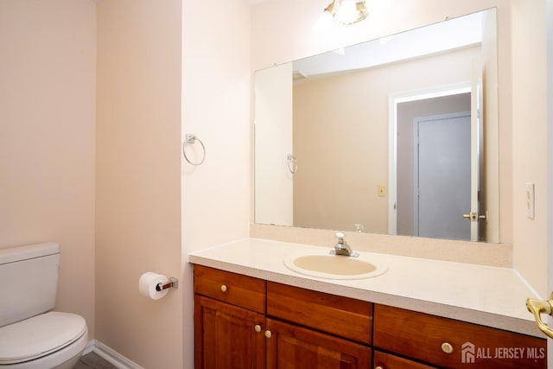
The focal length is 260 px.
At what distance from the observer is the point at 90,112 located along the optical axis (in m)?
1.91

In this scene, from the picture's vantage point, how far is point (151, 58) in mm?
1521

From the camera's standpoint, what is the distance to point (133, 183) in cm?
163

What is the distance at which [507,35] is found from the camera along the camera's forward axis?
1.14 meters

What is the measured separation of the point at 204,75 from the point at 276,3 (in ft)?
2.43

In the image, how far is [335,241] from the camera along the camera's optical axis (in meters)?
1.54

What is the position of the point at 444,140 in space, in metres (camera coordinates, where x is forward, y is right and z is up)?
(1.31, 0.83, 0.22)

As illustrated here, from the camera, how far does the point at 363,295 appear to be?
93 cm

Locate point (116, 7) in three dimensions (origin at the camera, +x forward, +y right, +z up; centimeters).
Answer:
(177, -108, 119)

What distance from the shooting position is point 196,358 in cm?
142

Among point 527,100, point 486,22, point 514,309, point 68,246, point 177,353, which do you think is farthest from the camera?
point 68,246

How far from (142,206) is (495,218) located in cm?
183

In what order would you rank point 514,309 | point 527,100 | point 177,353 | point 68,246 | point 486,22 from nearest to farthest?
point 514,309, point 527,100, point 486,22, point 177,353, point 68,246

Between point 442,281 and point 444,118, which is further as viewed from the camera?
point 444,118

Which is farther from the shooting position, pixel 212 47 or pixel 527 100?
pixel 212 47

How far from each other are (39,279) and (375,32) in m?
2.38

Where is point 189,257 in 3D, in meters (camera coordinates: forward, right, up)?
(1.41, -0.46, -0.39)

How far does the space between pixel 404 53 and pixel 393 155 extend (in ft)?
1.77

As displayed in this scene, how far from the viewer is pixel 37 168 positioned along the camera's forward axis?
1672mm

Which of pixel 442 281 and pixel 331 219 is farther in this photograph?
pixel 331 219

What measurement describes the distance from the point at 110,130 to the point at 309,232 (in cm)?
152

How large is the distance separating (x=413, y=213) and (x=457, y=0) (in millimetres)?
1045

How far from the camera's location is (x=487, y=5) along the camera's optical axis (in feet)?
3.90
